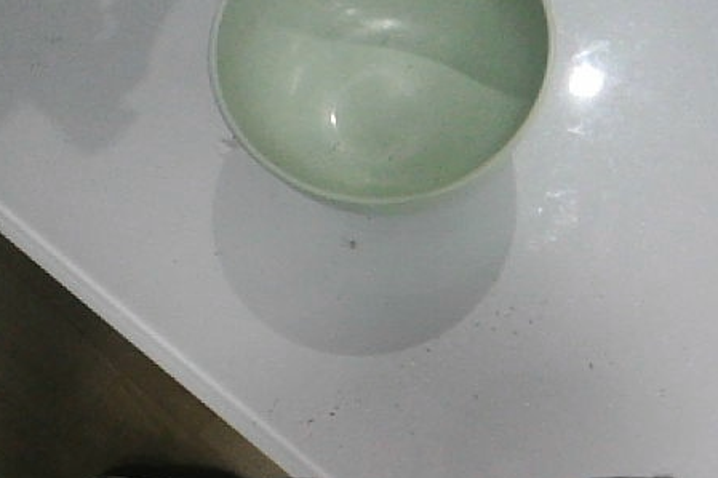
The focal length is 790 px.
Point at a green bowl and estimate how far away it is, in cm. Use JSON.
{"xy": [373, 80], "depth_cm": 37.6}
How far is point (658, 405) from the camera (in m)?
0.336
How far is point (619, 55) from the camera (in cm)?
38.0
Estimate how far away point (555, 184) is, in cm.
36.2
